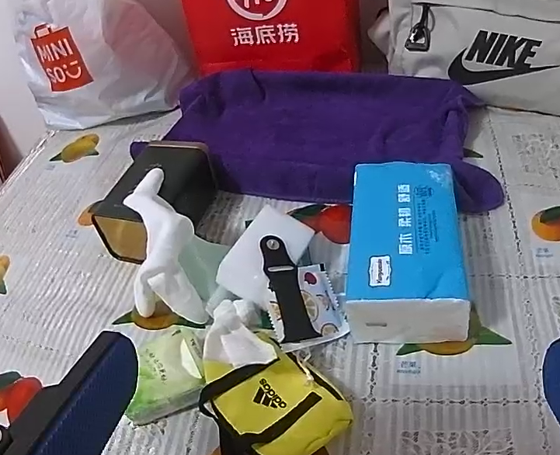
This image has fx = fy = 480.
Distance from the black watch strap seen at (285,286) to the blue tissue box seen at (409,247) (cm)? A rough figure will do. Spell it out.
Ten centimetres
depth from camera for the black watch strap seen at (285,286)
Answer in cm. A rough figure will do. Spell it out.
Thirty-seven centimetres
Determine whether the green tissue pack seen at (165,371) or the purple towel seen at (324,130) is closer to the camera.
The green tissue pack
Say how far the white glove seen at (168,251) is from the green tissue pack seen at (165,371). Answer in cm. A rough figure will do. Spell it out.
Nine centimetres
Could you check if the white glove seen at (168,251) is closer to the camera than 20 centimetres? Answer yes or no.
No
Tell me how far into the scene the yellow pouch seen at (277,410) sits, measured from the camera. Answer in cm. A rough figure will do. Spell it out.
Thirty-one centimetres
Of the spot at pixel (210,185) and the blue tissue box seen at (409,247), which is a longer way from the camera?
The spot at pixel (210,185)
